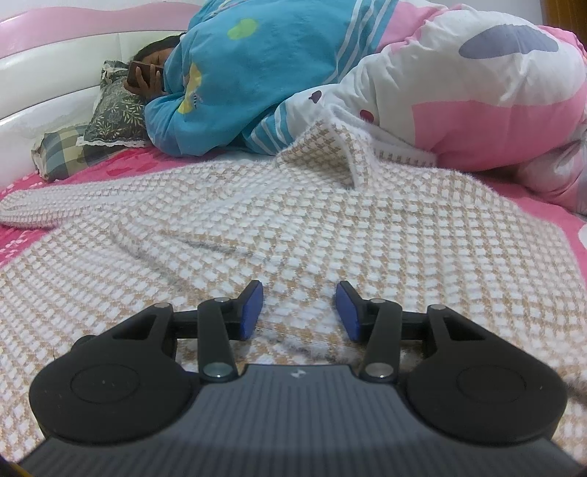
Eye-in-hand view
**From this vantage point, how far off is pixel 138,136?**
54.4 cm

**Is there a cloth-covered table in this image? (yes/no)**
no

**Where in the image can you see the blue quilt? Write "NOT_FOUND" for anything that's not in the picture.**
256,73

**How far is pixel 382,291 away from pixel 223,360?**
9.4 cm

